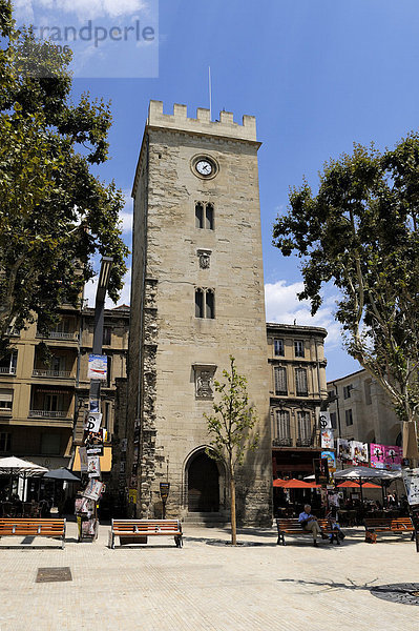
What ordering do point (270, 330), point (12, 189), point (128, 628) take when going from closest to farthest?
point (128, 628)
point (12, 189)
point (270, 330)

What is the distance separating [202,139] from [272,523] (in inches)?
767

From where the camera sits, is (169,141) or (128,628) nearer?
(128,628)

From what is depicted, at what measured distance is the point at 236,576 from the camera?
1028cm

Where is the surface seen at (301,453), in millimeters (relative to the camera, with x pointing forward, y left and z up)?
(38656, -6866, -10261)

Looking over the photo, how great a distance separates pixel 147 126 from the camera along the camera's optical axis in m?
26.8

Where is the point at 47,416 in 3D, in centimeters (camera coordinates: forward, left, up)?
(3638, 1131, -709)

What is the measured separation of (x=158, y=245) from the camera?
25109 millimetres

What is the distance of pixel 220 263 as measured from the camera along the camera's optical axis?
25.9m

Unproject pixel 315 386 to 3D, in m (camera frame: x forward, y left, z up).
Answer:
(42.59, -8.68, -5.80)

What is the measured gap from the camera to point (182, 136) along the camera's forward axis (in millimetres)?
27500

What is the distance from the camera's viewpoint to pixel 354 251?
20188mm

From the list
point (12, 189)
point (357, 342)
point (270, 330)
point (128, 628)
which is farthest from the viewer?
point (270, 330)

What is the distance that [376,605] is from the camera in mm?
8000

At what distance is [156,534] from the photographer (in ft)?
48.1

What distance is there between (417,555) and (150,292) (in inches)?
601

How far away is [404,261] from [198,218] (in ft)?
35.4

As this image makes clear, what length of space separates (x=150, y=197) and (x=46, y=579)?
1954 cm

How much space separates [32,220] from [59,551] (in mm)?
10076

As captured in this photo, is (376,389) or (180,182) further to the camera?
(376,389)

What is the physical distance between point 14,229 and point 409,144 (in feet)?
48.1

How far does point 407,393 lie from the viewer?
1892cm

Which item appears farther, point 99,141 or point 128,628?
point 99,141
